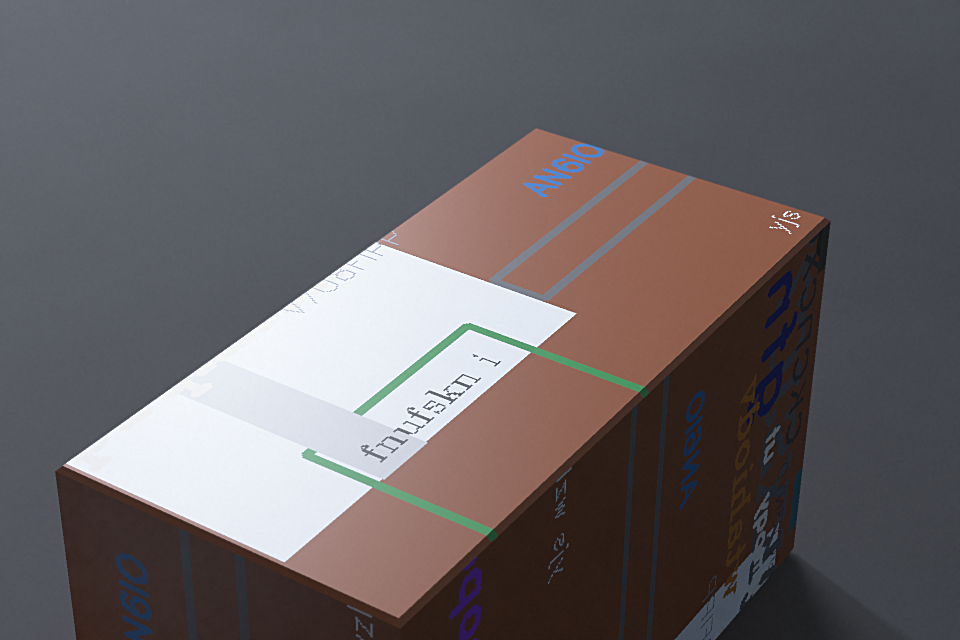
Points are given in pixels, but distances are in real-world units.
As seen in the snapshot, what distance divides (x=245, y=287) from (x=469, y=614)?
0.199 metres

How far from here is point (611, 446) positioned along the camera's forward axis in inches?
11.84

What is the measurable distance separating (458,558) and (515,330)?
55 mm

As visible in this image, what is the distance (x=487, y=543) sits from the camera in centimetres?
27.6

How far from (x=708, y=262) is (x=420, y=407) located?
61mm

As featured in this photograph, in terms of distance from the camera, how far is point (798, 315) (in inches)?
13.80

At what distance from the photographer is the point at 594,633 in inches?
12.49

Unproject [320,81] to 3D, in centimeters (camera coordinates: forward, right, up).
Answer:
(55.1, -4.2, 6.3)

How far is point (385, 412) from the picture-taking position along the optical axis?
30.0 centimetres

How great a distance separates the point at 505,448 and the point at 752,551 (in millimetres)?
90

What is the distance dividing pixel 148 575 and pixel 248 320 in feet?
0.553

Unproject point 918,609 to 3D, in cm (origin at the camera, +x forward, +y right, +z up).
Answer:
(37.4, 7.8, -5.2)

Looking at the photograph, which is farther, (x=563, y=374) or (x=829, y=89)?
(x=829, y=89)

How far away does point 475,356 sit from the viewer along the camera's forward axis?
1.026ft

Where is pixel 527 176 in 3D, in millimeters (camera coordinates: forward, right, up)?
(360, 8, 25)

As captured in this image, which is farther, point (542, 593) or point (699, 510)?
point (699, 510)

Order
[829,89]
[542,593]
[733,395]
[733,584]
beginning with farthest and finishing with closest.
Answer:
1. [829,89]
2. [733,584]
3. [733,395]
4. [542,593]

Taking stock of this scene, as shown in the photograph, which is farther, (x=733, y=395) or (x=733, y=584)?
(x=733, y=584)

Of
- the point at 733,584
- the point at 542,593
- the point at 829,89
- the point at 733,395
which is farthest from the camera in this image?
the point at 829,89

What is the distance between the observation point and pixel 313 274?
469 mm

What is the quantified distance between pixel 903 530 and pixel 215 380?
0.150 meters

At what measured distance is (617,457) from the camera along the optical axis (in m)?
0.304

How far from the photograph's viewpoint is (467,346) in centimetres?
31.5
